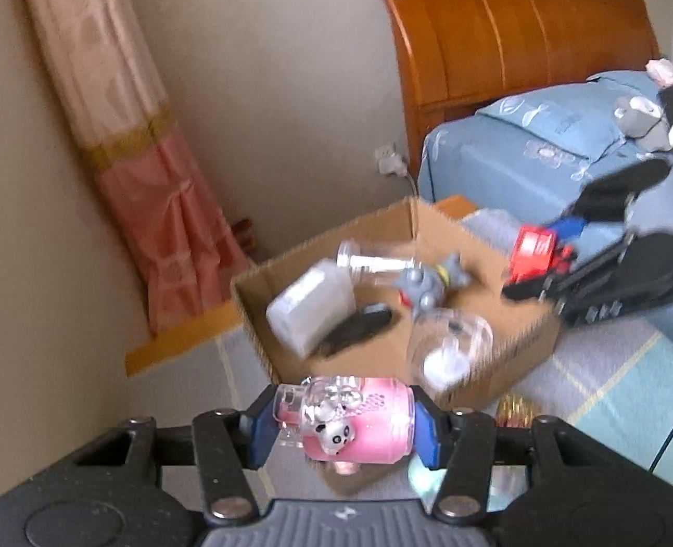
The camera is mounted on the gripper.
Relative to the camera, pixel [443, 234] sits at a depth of 45 centimetres.
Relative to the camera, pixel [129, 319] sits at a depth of 71 centimetres.
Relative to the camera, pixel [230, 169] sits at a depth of 116 centimetres.
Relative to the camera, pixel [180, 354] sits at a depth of 44 centimetres.
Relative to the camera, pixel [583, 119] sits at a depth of 89 centimetres.
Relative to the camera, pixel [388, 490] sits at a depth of 28 centimetres.
